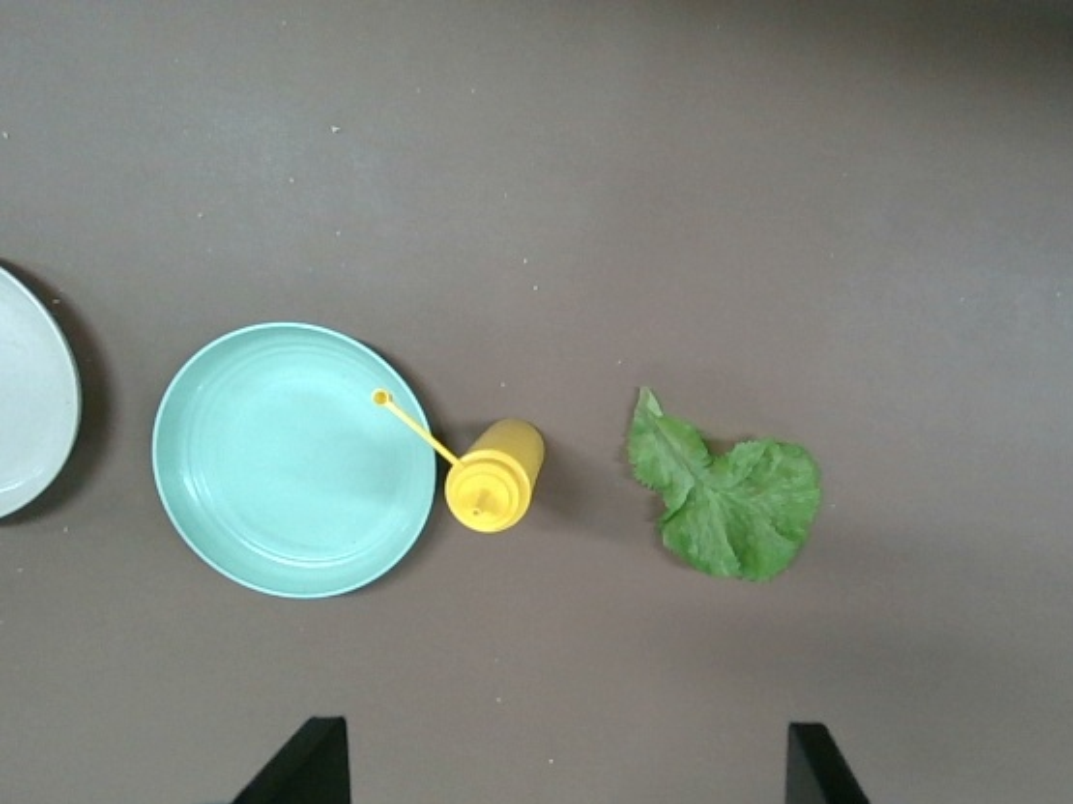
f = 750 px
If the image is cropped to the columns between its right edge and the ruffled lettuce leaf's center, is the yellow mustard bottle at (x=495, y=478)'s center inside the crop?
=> no
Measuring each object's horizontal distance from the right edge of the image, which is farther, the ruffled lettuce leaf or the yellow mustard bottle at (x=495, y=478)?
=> the yellow mustard bottle
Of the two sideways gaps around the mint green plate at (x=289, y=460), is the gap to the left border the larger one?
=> no
